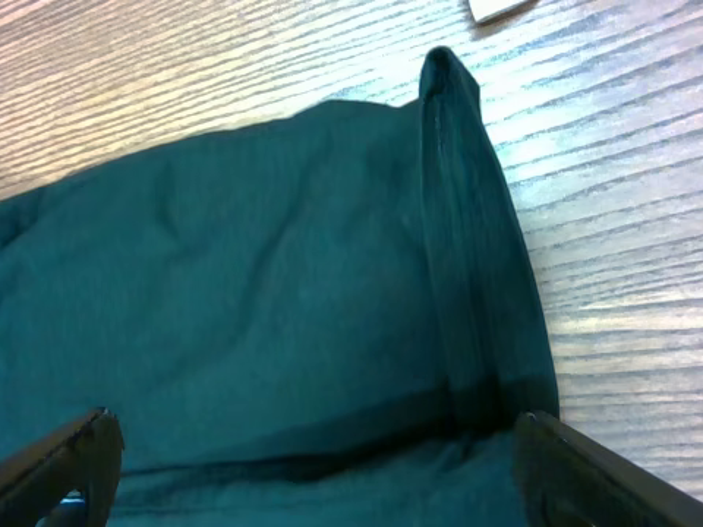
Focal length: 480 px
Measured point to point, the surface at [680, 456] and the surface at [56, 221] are 32.3 centimeters apart.
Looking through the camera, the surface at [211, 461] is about 25.4 centimeters away.
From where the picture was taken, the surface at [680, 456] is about 21.0 centimeters away.
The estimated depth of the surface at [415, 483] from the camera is 21.4 centimeters.
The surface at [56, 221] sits 25.2 centimeters from the camera.
